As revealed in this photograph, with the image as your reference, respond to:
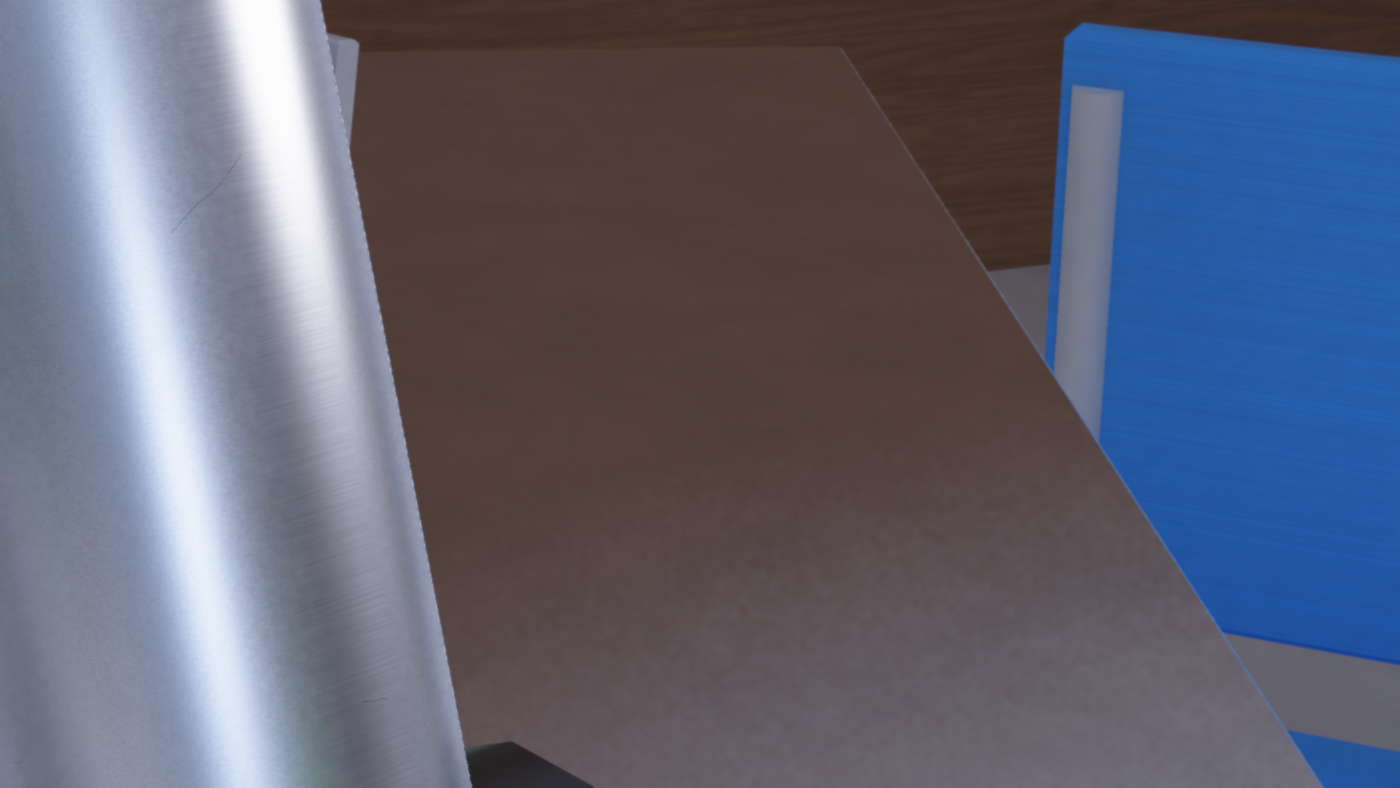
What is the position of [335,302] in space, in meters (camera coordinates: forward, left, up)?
(0.446, 0.056, 0.014)

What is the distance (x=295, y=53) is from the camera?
443 mm

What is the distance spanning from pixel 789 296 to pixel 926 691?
1.260 ft

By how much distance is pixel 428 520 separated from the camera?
3.428 feet

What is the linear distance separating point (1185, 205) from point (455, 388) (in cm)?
53.2

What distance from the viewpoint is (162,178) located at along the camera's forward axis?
0.427m

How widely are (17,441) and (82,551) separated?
1.9cm

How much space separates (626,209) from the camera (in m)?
1.398

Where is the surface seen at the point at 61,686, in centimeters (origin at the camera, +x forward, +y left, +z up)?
(43.9, 9.6, -4.4)

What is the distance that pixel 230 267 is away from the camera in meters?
0.431

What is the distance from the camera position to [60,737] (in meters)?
0.442

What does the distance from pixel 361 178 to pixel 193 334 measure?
1017 millimetres

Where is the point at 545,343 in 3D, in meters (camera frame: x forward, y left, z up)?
(1.220, 0.064, 0.021)

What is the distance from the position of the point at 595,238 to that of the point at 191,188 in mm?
928

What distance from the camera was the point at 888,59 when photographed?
3696mm

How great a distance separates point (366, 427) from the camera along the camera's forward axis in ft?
1.480

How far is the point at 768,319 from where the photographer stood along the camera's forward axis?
1.253 m
